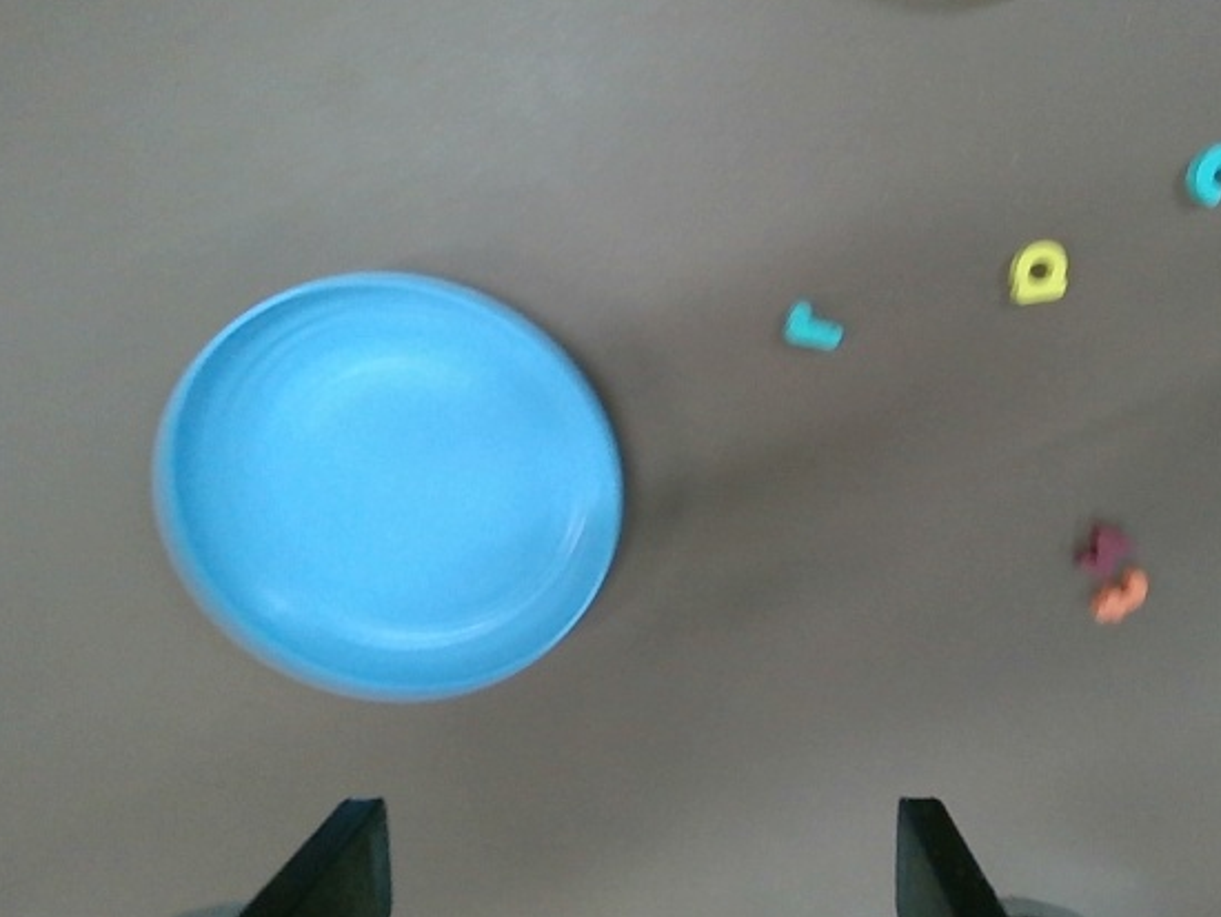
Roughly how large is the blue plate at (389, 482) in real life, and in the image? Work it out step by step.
True size ≈ 19.9 cm
Edges: (154, 486), (620, 486)
Size in pixels = 620 - 154 = 466 px
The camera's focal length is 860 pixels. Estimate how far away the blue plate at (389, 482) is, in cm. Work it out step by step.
Depth = focal length × true size / size in pixels = 860 × 19.9 / 466 = 36.7 cm
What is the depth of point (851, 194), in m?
0.387
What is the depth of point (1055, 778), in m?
0.501
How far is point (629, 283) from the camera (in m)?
0.388
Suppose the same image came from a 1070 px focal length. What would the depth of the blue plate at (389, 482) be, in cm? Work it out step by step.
Depth = focal length × true size / size in pixels = 1070 × 19.9 / 466 = 45.7 cm
